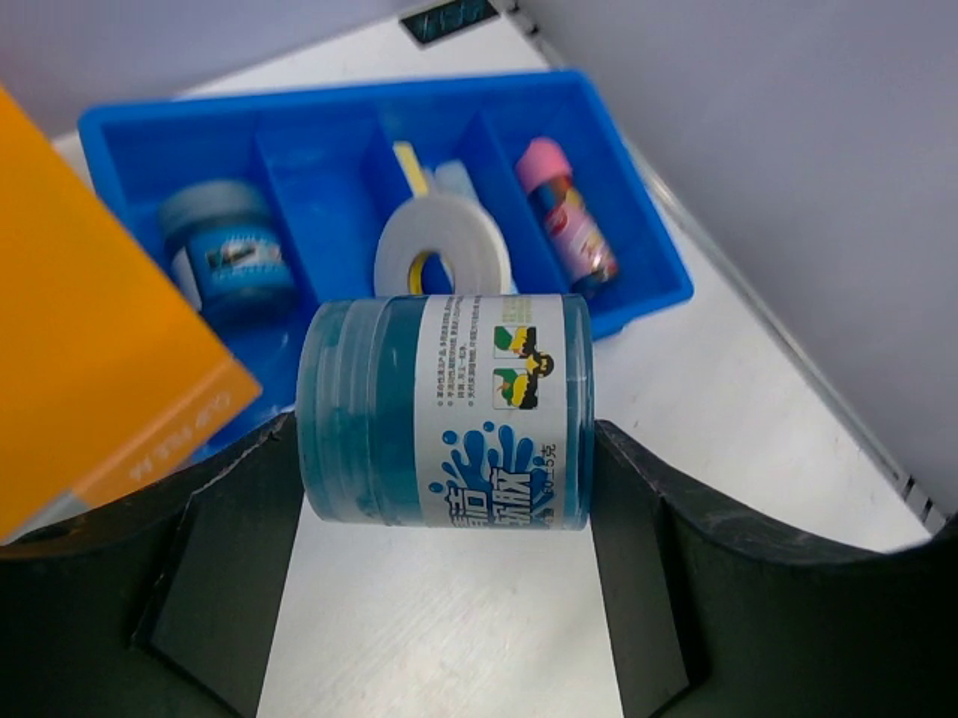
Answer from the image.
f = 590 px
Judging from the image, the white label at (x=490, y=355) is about 52 mm long.
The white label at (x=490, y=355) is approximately 32 mm in width.
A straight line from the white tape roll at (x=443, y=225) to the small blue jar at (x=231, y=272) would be 125 mm long.
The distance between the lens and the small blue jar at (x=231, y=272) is 313 mm.
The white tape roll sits 356 mm from the camera.
